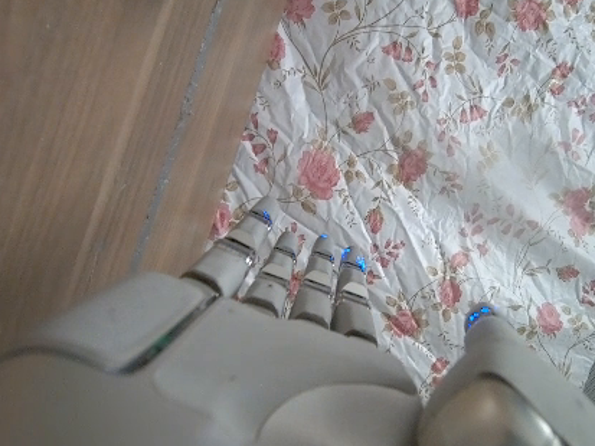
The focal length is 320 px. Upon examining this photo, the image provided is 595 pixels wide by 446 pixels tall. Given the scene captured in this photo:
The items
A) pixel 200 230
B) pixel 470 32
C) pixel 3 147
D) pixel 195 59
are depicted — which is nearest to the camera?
pixel 3 147

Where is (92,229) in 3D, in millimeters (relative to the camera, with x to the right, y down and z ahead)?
(-133, 5, 234)

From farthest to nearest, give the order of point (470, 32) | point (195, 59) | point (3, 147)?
point (470, 32) > point (195, 59) > point (3, 147)

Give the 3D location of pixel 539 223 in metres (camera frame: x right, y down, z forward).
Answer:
(0.484, 0.001, 0.587)

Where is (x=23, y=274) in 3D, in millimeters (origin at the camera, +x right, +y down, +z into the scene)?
(-140, 26, 187)

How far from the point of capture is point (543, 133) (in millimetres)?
577

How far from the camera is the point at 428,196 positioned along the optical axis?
0.59 meters

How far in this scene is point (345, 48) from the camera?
1.891ft

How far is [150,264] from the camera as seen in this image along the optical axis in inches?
13.86

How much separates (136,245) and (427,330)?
51.4 centimetres

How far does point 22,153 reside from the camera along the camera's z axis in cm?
16.4

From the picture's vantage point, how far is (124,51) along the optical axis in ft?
0.69

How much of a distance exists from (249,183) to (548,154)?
0.57m

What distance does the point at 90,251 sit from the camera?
0.24 metres

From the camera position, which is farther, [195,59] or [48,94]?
[195,59]

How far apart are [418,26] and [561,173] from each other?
381 millimetres

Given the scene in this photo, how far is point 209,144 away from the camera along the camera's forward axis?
0.42 meters

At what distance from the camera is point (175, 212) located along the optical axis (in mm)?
375

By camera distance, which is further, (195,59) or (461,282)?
(461,282)

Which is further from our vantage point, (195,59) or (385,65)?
(385,65)

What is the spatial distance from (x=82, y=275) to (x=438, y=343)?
1.895ft

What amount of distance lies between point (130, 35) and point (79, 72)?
45 mm

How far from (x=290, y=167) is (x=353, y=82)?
0.587 ft
